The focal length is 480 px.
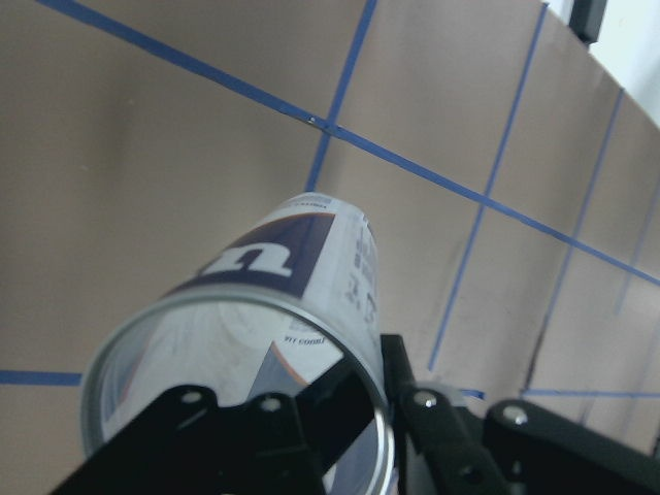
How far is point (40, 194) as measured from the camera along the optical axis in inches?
11.57

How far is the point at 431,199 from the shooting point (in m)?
0.501

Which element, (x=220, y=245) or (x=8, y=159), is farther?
(x=220, y=245)

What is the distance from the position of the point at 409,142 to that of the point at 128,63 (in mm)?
257

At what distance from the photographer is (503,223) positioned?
0.589m

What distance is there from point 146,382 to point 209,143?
0.212 m

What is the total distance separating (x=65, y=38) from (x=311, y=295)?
0.250 meters

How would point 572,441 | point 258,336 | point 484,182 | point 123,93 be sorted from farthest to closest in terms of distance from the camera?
point 484,182 > point 123,93 > point 258,336 > point 572,441

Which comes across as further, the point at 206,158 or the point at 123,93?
the point at 206,158

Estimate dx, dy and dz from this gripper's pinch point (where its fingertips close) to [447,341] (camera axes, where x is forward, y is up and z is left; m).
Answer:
(0.422, -0.077, -0.119)

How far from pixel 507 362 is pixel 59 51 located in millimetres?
631

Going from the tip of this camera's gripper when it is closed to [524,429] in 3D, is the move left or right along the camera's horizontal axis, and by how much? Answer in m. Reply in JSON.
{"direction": "right", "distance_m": 0.028}

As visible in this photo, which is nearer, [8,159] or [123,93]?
[8,159]

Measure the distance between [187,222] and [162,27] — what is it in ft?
0.429

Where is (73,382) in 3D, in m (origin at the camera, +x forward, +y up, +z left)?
(0.335, -0.095, 0.184)

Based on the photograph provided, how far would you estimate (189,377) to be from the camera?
185 millimetres

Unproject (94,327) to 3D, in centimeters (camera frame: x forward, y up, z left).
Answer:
(33.3, -5.6, 16.9)

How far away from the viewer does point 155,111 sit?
12.61 inches

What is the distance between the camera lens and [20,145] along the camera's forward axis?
0.924 ft

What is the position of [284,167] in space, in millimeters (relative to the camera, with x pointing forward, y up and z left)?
(389, 63, 44)

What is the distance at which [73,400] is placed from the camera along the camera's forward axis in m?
0.338

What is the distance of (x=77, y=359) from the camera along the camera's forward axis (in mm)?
332

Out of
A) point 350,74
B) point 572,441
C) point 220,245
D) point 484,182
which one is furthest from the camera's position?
point 484,182

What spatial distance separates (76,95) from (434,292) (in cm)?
39.4

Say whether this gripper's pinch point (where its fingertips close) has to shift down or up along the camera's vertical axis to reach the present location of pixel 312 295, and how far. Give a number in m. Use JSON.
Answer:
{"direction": "up", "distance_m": 0.025}

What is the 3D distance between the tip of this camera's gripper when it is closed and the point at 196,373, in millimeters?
74

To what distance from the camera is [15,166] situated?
283 mm
